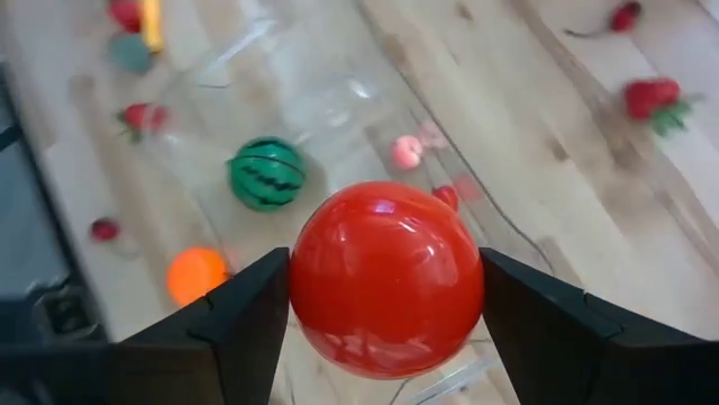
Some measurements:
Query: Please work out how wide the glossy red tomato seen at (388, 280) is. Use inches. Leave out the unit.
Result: 2.0
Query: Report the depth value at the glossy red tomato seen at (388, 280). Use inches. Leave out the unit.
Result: 3.5
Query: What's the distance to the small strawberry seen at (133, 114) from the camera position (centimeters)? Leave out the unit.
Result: 36.0
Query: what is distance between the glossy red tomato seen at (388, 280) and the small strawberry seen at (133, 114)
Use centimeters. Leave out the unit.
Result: 37.1
